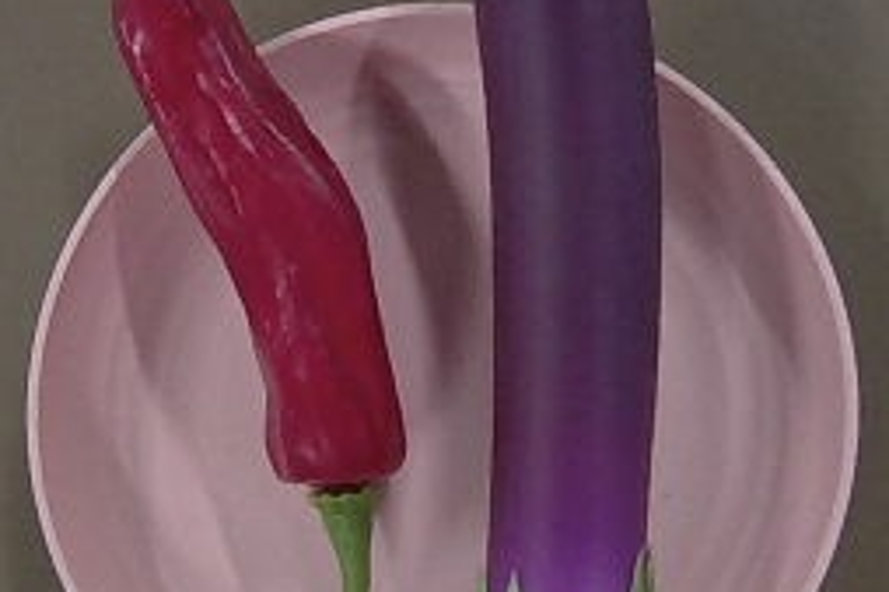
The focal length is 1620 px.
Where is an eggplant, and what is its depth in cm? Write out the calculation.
Location: (565, 29)
Edge pixels: (494, 331), (655, 328)
Span in the image = √((655 − 494)² + (331 − 328)²) = 161 px
Real span ≈ 3.6 cm
Distance = focal length × real span ÷ span in the image = 1620 × 3.6 ÷ 161 = 36.2 cm
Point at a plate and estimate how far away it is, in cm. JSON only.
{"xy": [190, 562], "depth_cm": 41.3}
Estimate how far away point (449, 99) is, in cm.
42.3
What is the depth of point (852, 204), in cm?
41.6
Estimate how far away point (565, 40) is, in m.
0.361
